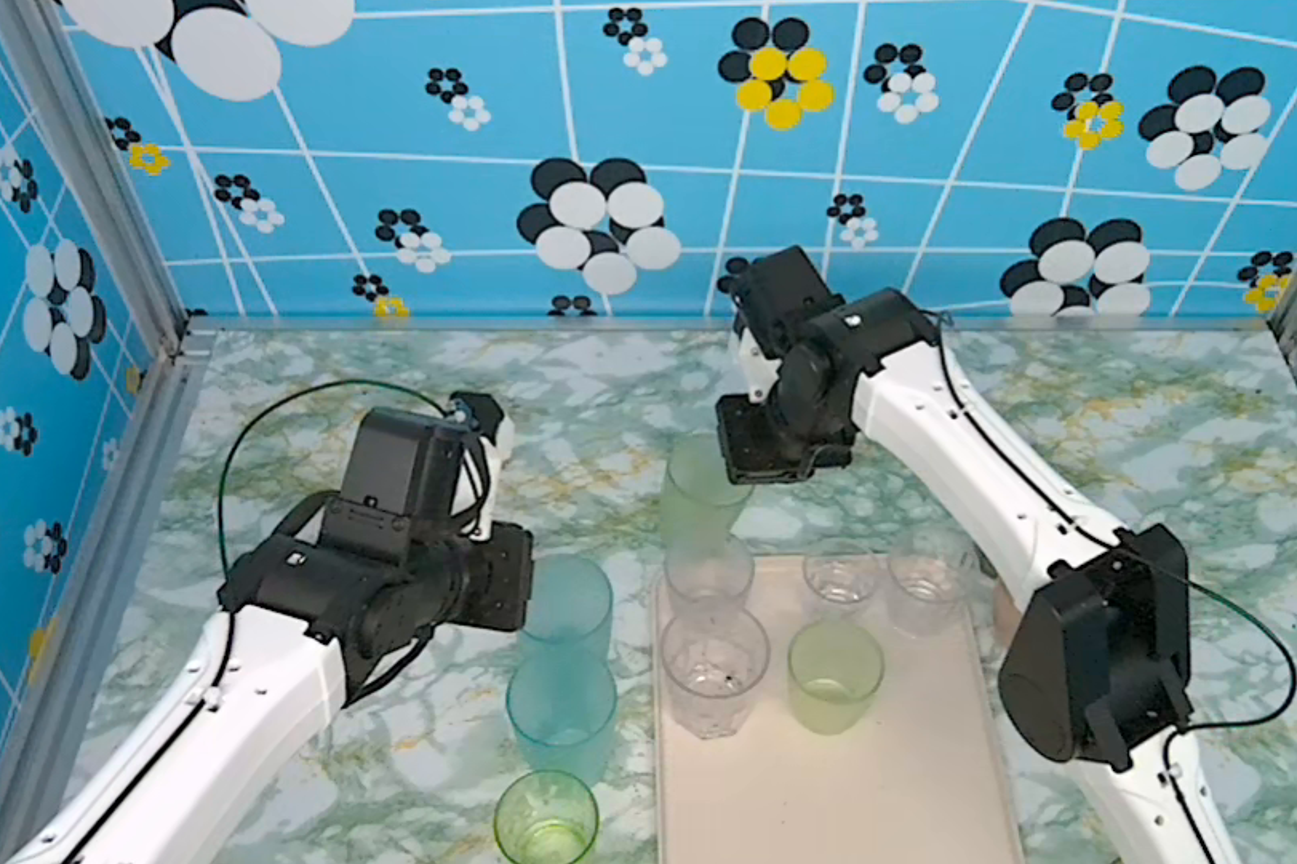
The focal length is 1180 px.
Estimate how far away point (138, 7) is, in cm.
98.9
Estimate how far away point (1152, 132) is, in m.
1.10
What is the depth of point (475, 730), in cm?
94.8
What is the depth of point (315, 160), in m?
1.12
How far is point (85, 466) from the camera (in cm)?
113.3
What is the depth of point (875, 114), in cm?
109.2
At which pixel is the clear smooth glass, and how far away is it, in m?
(712, 658), 0.957 m
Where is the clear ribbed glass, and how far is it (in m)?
(840, 578), 1.009 m
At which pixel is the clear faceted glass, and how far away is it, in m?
(929, 570), 1.009 m
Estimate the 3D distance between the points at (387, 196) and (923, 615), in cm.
64.5
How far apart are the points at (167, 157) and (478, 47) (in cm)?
32.6
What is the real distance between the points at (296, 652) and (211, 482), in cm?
61.6
